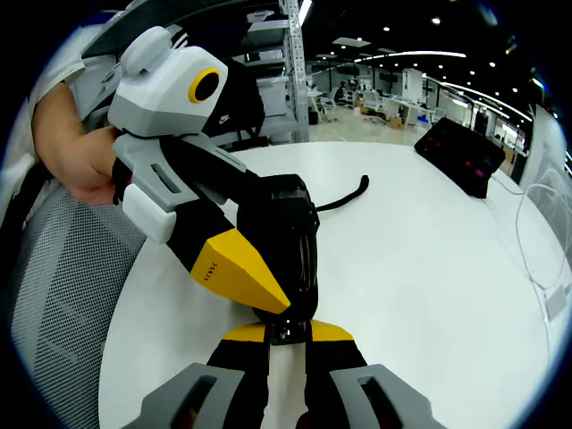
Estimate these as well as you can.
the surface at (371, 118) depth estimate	356.5 cm.
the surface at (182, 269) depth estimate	17.7 cm.
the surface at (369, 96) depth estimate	354.4 cm.
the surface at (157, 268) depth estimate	17.8 cm.
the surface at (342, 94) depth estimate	400.9 cm.
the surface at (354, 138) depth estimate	259.0 cm.
